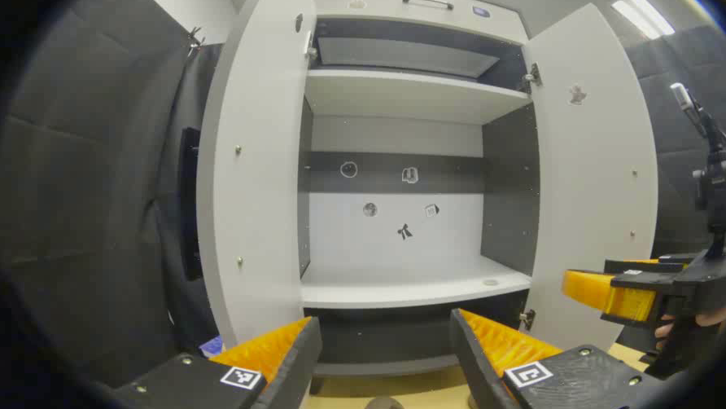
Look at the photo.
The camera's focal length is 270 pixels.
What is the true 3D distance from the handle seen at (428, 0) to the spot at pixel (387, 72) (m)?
I'd say 0.294m.

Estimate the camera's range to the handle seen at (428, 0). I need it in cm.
About 44.0cm from the camera.

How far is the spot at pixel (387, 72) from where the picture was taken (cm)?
It's 46.5cm away.

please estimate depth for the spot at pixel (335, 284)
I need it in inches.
It's about 19.2in away.

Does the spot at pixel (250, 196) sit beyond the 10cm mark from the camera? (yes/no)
yes

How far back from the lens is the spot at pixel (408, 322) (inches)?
Depth: 24.6in.

